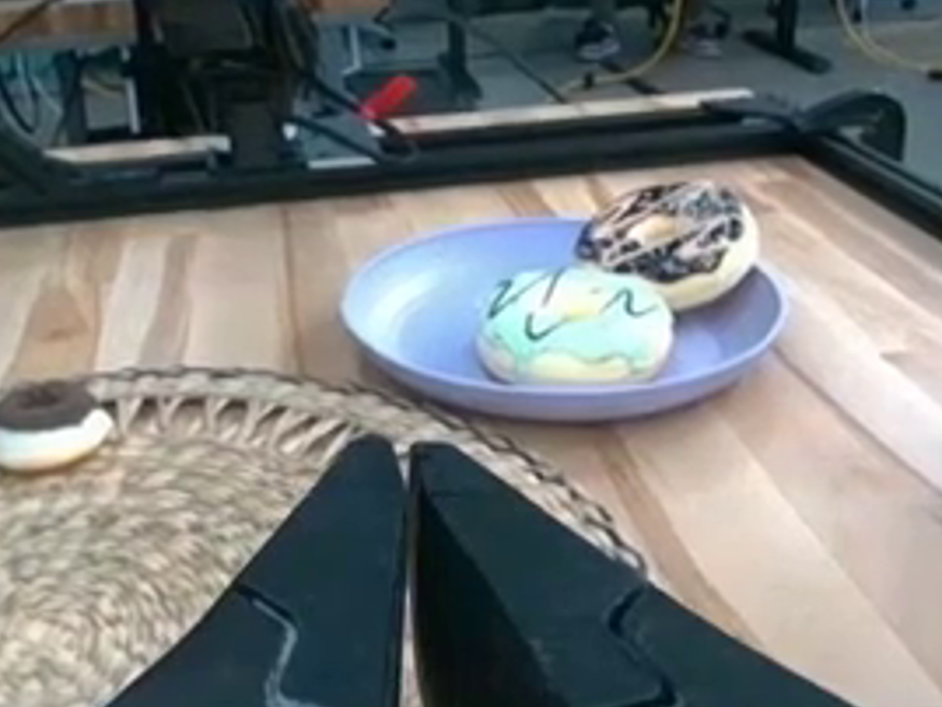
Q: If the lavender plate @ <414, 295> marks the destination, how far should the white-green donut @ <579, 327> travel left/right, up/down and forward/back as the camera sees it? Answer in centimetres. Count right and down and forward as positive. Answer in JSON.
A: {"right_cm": -5.9, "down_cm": -1.5, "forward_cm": 10.1}
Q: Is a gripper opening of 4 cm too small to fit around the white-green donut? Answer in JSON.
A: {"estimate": true}
